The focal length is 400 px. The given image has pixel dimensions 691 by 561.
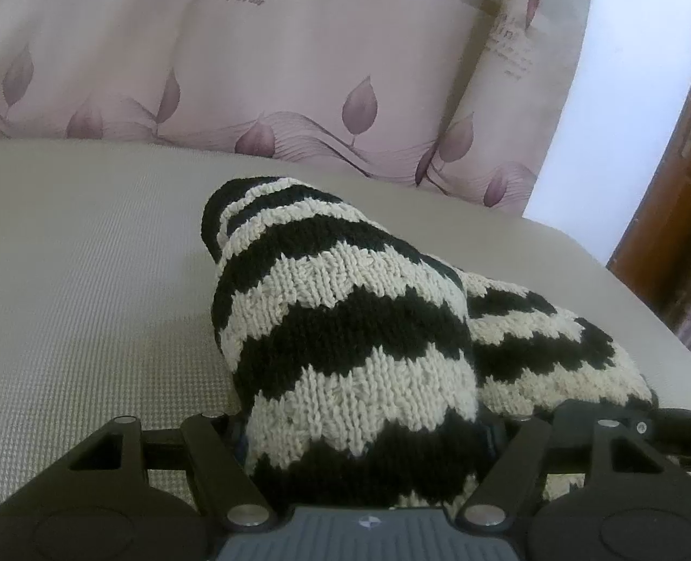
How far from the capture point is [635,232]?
87.5cm

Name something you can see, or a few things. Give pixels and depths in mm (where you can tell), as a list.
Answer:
- pink leaf-print curtain (264, 51): 446 mm
- black-and-cream zigzag knitted garment (351, 331)
- beige mattress (74, 292): 233 mm

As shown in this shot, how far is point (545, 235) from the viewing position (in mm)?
685

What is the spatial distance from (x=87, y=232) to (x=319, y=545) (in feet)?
1.091

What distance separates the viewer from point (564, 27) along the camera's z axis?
0.493 metres

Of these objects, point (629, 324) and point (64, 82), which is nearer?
point (64, 82)

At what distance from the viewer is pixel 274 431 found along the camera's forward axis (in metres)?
0.089

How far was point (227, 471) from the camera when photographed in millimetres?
72

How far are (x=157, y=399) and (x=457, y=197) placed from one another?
1.978 feet

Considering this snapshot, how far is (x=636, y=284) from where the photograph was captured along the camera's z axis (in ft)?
3.373

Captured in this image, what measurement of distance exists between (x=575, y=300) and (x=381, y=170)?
35.2 centimetres

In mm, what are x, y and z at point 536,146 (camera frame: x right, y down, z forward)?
(345, -249, 647)

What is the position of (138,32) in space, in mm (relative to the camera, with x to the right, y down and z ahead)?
(-271, -322, 395)

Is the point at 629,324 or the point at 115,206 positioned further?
the point at 629,324

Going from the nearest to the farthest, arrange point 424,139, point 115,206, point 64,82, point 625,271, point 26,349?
point 26,349
point 115,206
point 64,82
point 424,139
point 625,271

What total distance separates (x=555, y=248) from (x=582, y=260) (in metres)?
0.067

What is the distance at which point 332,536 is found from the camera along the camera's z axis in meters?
0.055

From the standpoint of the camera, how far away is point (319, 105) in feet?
1.741
